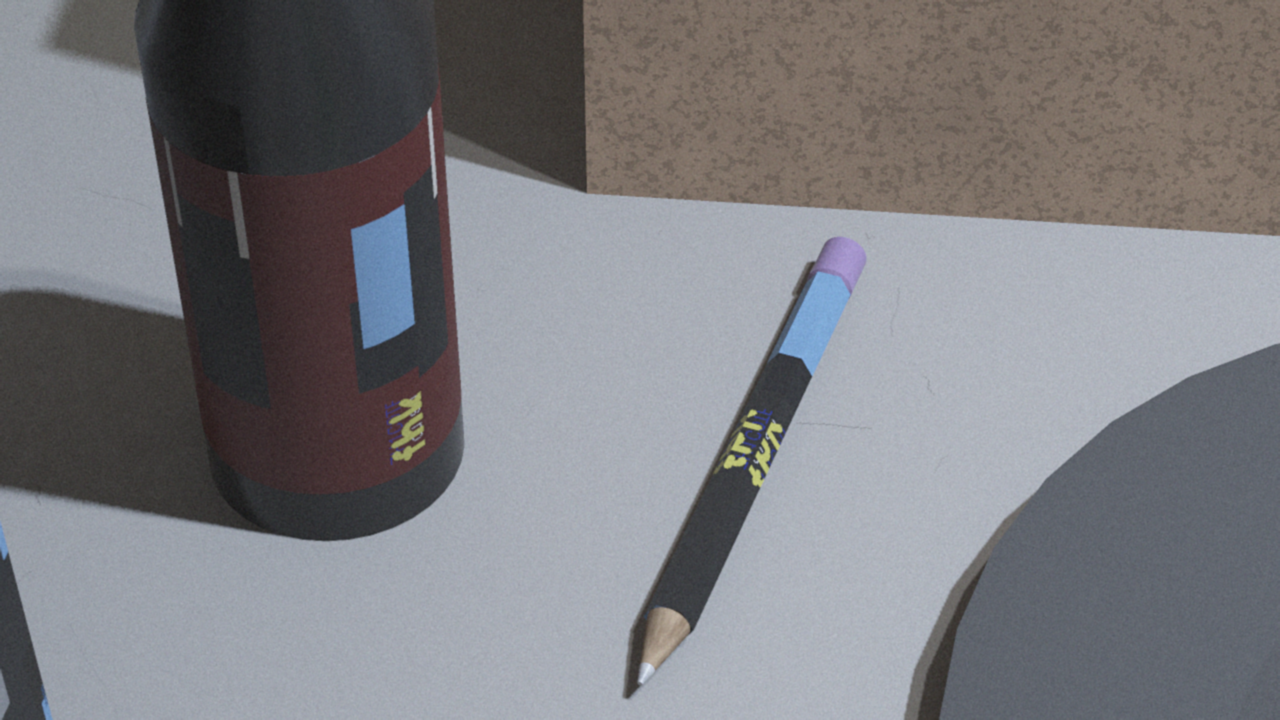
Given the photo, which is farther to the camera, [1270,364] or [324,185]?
[1270,364]

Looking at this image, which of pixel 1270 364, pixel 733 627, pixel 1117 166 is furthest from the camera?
pixel 1117 166

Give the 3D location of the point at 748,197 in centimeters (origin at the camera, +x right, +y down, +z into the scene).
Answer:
(2.7, -4.0, 62.2)

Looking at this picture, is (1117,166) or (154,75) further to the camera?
(1117,166)

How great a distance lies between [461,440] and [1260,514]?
17.3 centimetres

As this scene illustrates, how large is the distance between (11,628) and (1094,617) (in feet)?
0.70

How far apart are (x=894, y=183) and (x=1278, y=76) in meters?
0.09

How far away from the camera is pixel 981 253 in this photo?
0.61 metres

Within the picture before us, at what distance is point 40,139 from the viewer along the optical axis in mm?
641

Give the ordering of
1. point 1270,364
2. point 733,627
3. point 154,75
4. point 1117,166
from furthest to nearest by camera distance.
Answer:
point 1117,166 → point 1270,364 → point 733,627 → point 154,75

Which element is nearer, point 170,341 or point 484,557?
point 484,557

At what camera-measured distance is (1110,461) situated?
1.774 ft

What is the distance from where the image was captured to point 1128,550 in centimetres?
52.6

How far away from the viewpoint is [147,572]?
0.54m

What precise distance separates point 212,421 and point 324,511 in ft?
0.10

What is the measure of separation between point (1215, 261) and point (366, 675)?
0.759ft

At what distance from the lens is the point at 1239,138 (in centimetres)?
59.5

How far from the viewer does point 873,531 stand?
21.49 inches

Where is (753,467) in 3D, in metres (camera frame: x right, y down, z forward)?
(0.024, 0.023, 0.546)

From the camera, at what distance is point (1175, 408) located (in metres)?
0.55

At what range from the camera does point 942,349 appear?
586 mm

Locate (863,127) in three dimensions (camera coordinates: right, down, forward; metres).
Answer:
(0.053, -0.055, 0.603)

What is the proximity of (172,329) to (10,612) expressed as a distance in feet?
0.51
